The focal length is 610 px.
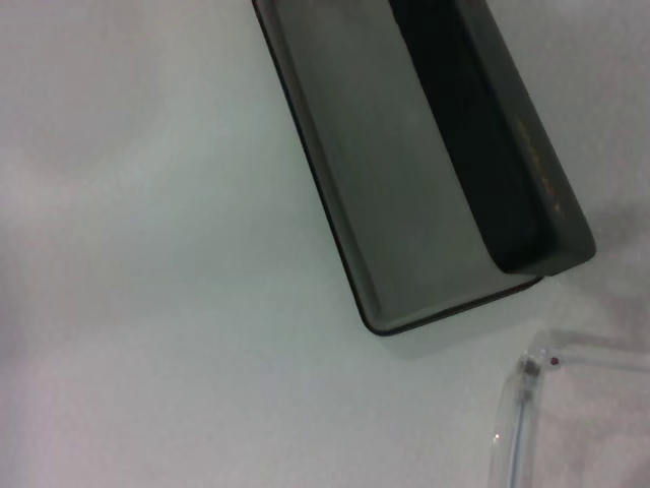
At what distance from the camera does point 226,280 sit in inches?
9.86

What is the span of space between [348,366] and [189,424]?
0.07 m

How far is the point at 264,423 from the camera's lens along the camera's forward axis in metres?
0.24

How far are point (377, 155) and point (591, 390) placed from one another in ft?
0.40

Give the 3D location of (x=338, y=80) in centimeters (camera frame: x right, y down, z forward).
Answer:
(0.3, -7.1, 26.5)

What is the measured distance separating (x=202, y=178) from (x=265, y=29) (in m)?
0.07

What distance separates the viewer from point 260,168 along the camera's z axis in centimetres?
26.1

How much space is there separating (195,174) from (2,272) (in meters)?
0.09

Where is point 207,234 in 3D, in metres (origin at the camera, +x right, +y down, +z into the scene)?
(-0.052, -0.005, 0.256)

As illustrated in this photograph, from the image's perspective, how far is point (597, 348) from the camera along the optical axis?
23.2cm

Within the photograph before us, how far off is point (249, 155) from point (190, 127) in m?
0.03

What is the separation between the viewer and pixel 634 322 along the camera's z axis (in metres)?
0.23

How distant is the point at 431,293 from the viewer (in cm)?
24.1

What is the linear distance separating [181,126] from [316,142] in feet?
0.20

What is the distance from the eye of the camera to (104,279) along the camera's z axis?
255mm

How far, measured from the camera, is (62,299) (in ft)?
0.83

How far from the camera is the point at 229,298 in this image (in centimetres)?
24.9

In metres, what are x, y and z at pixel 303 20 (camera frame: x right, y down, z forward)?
(-0.013, -0.099, 0.271)
